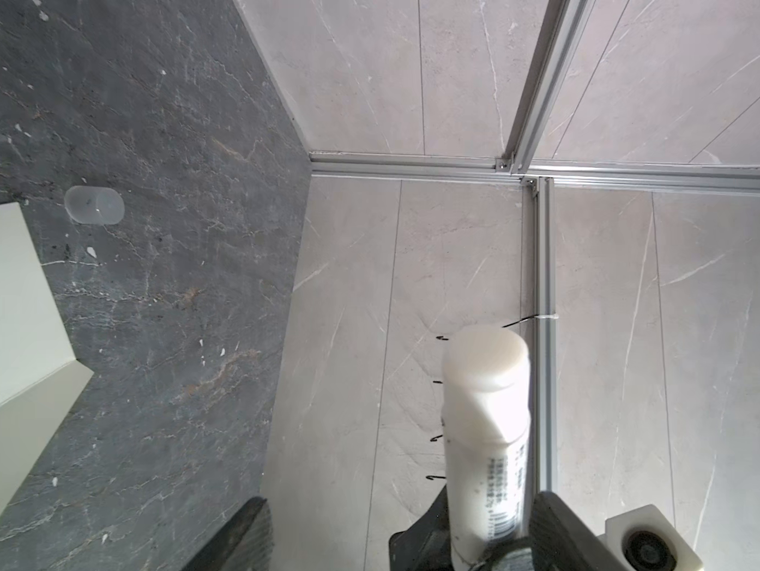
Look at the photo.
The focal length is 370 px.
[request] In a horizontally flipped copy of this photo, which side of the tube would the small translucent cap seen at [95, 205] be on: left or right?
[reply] right
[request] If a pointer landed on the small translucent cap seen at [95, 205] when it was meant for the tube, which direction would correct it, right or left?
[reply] right
